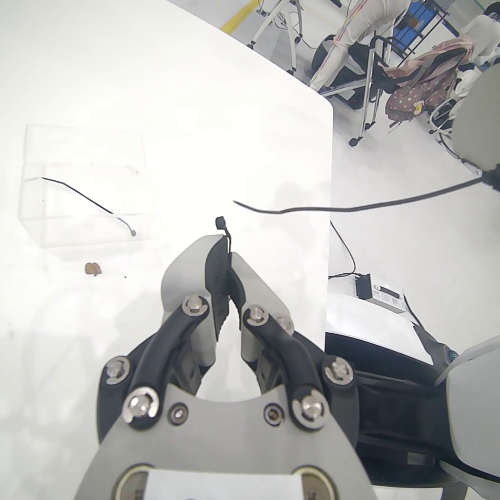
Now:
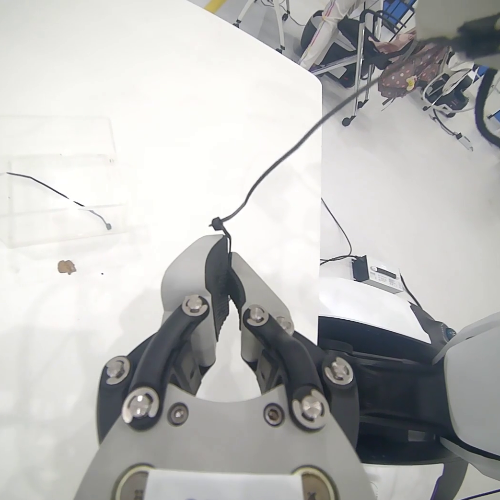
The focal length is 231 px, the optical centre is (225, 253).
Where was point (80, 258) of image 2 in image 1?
[106, 261]
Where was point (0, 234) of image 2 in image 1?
[33, 235]
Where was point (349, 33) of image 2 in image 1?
[359, 58]
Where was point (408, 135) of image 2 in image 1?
[413, 158]
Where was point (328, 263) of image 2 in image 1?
[333, 279]
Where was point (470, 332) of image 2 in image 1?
[473, 354]
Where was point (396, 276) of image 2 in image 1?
[399, 296]
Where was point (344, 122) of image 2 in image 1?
[352, 143]
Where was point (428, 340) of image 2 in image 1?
[430, 362]
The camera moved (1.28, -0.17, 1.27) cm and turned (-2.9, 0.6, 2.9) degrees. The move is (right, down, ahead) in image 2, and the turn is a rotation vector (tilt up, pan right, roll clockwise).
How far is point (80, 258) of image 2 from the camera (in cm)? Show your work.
In image 1: (106, 261)
Lens distortion: small
With the camera's turn undone = (106, 261) rotated by (2.9, -0.6, -2.9) degrees = (103, 255)
Shift in x = 103 − 80 = 23 px
Pixels from centre = 103 − 225 = -122 px
Depth = (focal length × move right − pixels from centre × move ahead) / shift = (231 × 1.28 − (-122) × 1.27) / 23 = (295.68 − (-154.94)) / 23 = 450.62 / 23 = 19.6 cm
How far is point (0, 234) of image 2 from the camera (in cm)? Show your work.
In image 1: (33, 235)
Lens distortion: too large to triangulate
Estimated depth ≈ 17.1 cm
